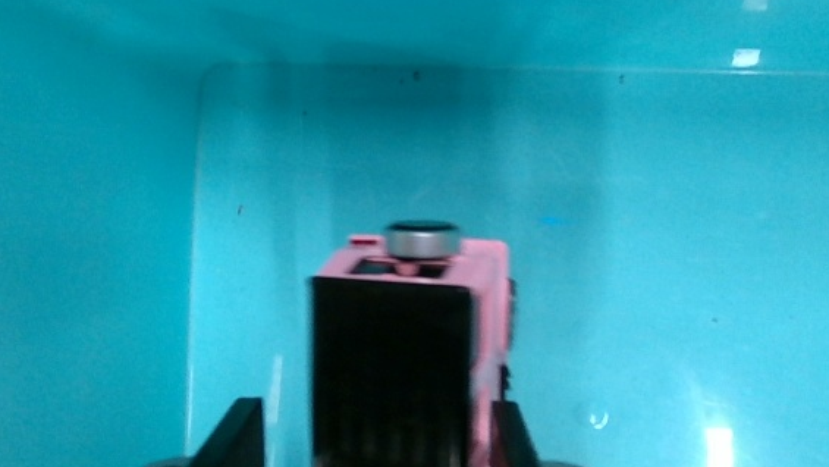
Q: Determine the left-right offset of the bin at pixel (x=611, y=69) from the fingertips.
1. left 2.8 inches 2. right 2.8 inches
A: 2
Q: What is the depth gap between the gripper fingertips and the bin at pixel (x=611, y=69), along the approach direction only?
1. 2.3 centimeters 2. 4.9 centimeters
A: 1
